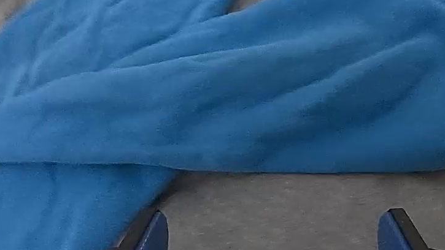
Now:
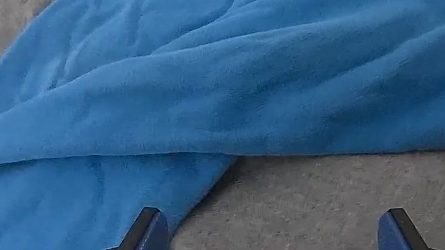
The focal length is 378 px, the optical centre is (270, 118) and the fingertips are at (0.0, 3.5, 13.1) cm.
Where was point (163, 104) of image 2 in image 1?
[113, 118]
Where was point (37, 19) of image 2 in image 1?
[7, 23]
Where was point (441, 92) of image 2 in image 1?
[375, 117]
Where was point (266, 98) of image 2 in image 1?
[206, 117]
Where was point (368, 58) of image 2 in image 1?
[306, 81]
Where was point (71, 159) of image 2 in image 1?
[31, 165]
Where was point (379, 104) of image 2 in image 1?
[312, 127]
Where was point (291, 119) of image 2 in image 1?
[228, 138]
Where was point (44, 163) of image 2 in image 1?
[7, 166]
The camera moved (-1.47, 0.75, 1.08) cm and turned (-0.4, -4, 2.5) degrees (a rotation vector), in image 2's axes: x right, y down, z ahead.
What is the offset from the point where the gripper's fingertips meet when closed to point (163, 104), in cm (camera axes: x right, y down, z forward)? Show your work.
Match in image 1: (113, 118)
Lens distortion: too large to triangulate
Estimated depth ~ 15.8 cm
Right of the camera = (x - centre x) * depth / focal length = (163 - 270) * 15.8 / 378 = -4.5 cm
Down from the camera = (y - centre y) * depth / focal length = (104 - 118) * 15.8 / 378 = -0.6 cm
From the fingertips = (right, down, depth) - fingertips = (-4.5, -0.6, 15.8) - (0.0, 3.5, 13.1) = (-4.5, -4.1, 2.7) cm
Between the fingers? no
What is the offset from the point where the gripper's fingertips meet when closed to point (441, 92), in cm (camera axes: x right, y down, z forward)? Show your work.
Match in image 1: (375, 117)
Lens distortion: too large to triangulate
Estimated depth ~ 14.6 cm
Right of the camera ~ 7.1 cm
Down from the camera ~ -1.1 cm
From the fingertips = (right, down, depth) - fingertips = (7.1, -1.1, 14.6) - (0.0, 3.5, 13.1) = (7.1, -4.6, 1.5) cm
Between the fingers? no
